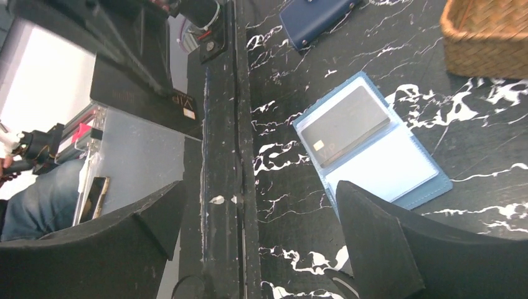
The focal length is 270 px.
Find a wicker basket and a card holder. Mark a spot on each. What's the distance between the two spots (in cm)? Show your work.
Wicker basket: at (482, 24), depth: about 24.7 cm
Card holder: at (387, 164), depth: about 25.5 cm
Gap across the image: about 15.6 cm
Depth gap = 25.5 - 24.7 = 0.8 cm
Straight-line distance = sqrt(gap across the image^2 + depth gap^2) = sqrt(15.6^2 + 0.8^2) = 15.6 cm
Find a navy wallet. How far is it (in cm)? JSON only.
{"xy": [309, 15], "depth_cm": 36.5}
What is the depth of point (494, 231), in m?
0.206
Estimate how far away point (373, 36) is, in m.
0.318
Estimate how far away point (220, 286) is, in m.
0.355
